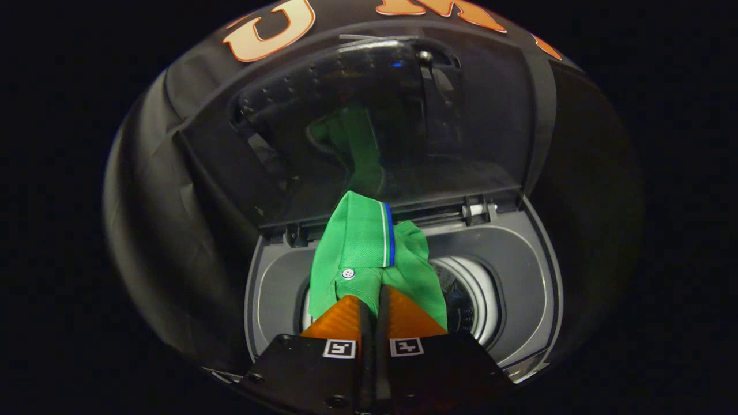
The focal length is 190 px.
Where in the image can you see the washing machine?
[519,289]

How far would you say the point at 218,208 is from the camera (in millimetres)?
481

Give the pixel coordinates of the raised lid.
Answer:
(369, 115)
